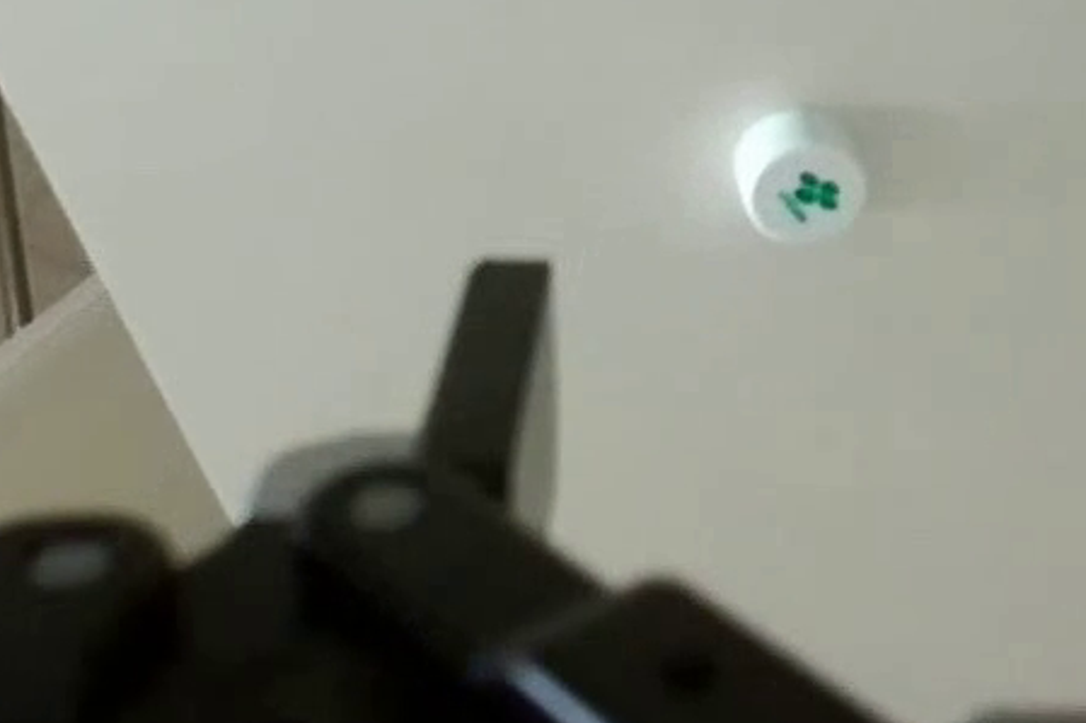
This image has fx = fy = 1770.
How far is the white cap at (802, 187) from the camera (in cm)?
43.3
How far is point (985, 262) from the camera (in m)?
0.45
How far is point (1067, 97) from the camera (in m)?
0.43
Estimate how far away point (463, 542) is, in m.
0.11
